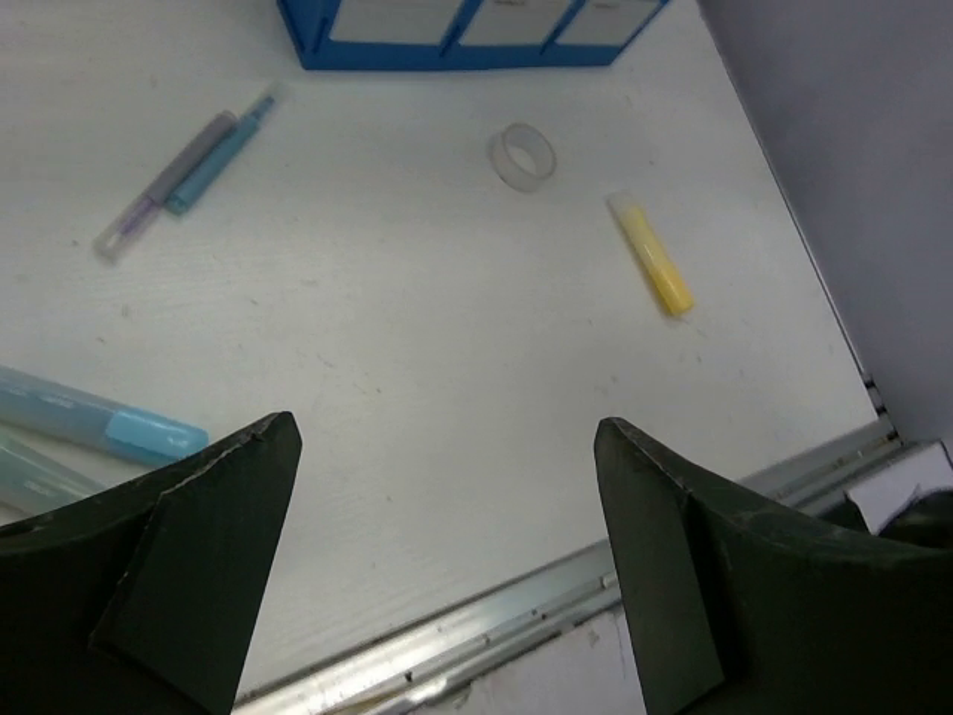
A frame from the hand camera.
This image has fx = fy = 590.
Ignoring sideways offset, the silver rail at (492, 626) is ahead of the fingertips along the gripper's axis by 1.7 cm.
The distance separating the light blue pen at (106, 420) from the fingertips is 21.1 cm.
The left/right gap between the gripper fingers and the silver rail at (492, 626) measures 2.1 cm to the right.
